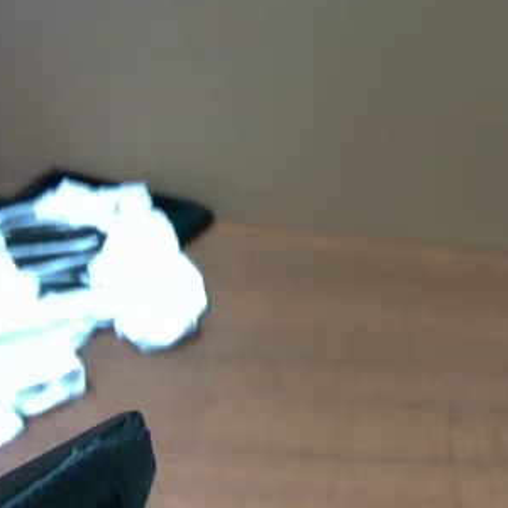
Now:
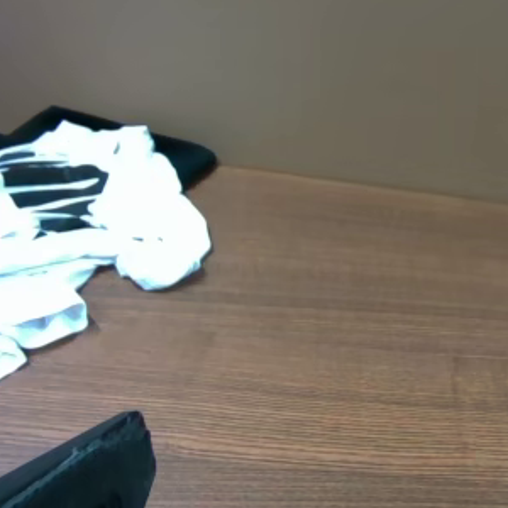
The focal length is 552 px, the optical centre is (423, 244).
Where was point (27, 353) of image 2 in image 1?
[26, 419]
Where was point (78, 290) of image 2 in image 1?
[77, 352]
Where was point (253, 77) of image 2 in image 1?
[249, 136]
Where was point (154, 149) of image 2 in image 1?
[153, 206]
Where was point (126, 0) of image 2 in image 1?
[127, 67]
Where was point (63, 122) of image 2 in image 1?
[64, 180]
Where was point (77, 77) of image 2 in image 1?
[78, 139]
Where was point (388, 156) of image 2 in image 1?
[381, 209]
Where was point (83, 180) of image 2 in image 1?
[83, 241]
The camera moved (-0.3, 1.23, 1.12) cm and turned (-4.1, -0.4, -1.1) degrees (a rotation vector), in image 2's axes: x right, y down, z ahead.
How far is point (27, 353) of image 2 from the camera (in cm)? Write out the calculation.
Same point in image 1: (26, 419)
Lens distortion: too large to triangulate
Depth by eye ≈ 32.1 cm
